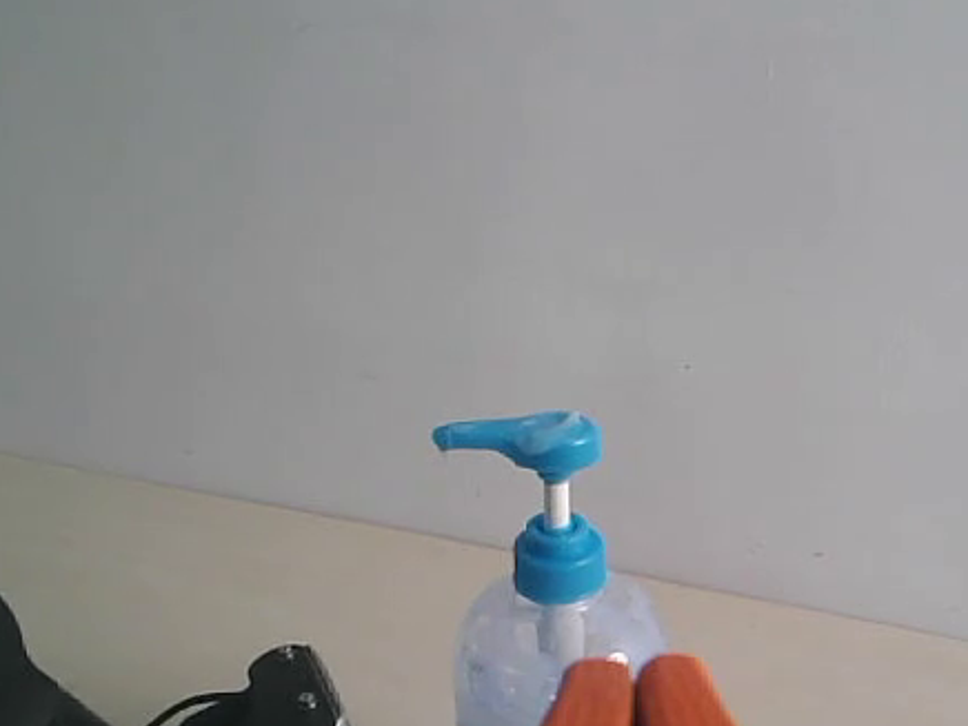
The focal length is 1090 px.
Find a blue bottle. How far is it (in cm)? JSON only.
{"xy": [562, 611], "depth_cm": 41.4}
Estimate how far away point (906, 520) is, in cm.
69.4
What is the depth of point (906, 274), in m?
0.62
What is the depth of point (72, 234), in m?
0.82
